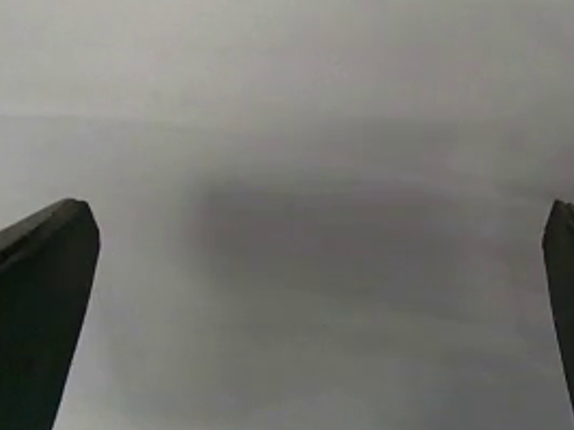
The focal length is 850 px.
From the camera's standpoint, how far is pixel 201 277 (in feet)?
0.689

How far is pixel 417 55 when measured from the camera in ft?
0.607

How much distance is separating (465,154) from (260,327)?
66 mm

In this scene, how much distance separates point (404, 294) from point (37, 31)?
0.348ft

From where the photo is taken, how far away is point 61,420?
0.751 ft

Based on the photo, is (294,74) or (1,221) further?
(1,221)

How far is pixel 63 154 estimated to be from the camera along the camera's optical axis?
0.677ft

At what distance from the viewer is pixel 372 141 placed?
0.193 m

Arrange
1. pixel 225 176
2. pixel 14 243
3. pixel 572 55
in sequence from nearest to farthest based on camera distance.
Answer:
pixel 14 243 < pixel 572 55 < pixel 225 176

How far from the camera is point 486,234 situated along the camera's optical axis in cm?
19.5

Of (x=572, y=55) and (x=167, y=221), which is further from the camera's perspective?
(x=167, y=221)

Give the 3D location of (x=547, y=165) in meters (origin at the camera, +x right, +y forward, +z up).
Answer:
(0.059, 0.188, 0.011)

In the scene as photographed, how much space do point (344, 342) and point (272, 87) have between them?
0.211 feet

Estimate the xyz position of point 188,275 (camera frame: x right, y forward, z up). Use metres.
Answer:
(-0.023, 0.210, -0.014)

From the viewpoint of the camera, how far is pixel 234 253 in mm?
207

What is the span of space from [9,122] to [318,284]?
0.273 feet

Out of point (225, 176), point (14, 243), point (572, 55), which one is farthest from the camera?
point (225, 176)

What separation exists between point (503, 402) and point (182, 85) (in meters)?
0.108

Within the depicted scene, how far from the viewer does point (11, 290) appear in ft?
0.390

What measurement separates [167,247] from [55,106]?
4.3 centimetres

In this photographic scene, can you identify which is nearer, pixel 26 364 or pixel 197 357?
pixel 26 364

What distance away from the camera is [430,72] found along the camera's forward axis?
18.6cm

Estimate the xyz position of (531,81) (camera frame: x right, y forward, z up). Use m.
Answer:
(0.054, 0.182, 0.030)
